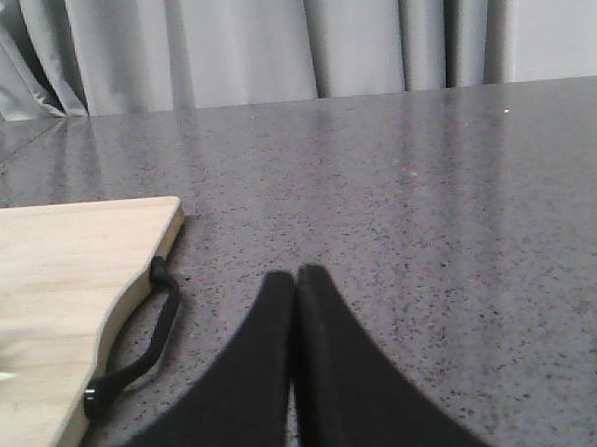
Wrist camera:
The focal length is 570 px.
Q1. Give the lateral move that would center the gripper on the black handle at (103, 389). A rough figure will do. Write numbers in words.
A1. left by three inches

Q2. wrist camera: gripper needs up or down to point at the black handle at (103, 389)?
A2. down

Q3. Tool tip moves 20 inches along its heading. Still short of the bamboo cutting board at (54, 274) afterwards? Write 1 for yes and 0 for no.
A3. 0

Q4. Sideways distance, fingertips to the bamboo cutting board at (54, 274)? A rough figure will do. Write numbers in words.
A4. left by five inches

Q5. Along the tool's pointing axis, how far past the tip is the black handle at (103, 389)? A rough figure will do. Write numbers in words.
A5. four inches

